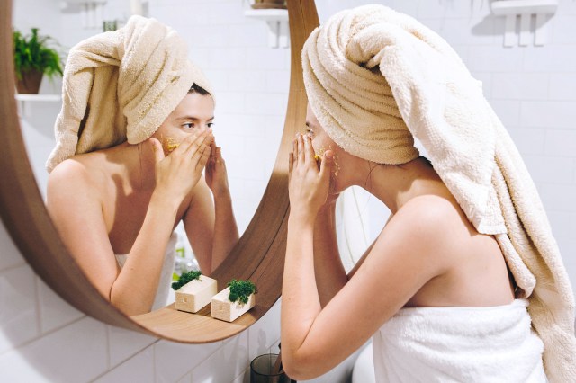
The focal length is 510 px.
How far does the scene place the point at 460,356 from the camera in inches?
32.0

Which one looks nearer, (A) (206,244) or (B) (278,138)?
(A) (206,244)

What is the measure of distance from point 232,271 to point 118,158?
416 millimetres

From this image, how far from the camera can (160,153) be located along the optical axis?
78 cm

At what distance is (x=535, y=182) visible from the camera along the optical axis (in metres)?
1.97

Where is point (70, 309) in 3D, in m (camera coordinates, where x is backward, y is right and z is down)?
(-0.65, -0.28, 0.15)

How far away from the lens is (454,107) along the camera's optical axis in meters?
0.77

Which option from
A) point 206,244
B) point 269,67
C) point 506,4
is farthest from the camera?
point 506,4

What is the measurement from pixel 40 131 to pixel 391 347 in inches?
25.5

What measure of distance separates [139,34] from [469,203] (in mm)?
535

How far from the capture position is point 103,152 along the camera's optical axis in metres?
0.67

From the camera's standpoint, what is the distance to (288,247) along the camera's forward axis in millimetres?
901

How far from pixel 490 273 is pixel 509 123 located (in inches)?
51.5

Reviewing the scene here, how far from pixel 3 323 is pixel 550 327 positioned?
2.85 ft

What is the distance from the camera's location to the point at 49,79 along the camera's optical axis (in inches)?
22.5

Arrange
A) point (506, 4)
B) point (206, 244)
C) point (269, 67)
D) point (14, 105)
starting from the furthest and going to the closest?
1. point (506, 4)
2. point (269, 67)
3. point (206, 244)
4. point (14, 105)

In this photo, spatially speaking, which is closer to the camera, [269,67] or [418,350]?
[418,350]

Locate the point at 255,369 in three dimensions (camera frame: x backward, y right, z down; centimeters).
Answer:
(-110, -7, 39)

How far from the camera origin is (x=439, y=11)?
6.48 feet

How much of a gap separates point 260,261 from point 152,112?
0.49m

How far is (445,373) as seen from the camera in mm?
829

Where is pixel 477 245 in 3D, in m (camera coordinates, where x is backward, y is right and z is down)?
(-0.80, 0.30, 0.09)

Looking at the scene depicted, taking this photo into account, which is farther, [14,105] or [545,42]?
[545,42]
